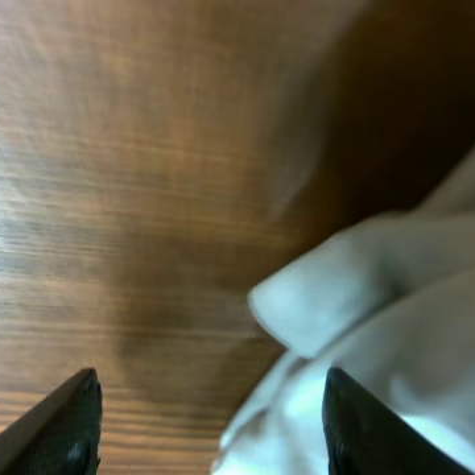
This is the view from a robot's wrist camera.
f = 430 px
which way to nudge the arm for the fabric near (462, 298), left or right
Right
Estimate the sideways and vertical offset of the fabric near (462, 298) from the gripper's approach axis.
Right by 5.4 centimeters, up by 2.0 centimeters
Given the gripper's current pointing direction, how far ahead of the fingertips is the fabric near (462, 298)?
Roughly 0.6 centimeters
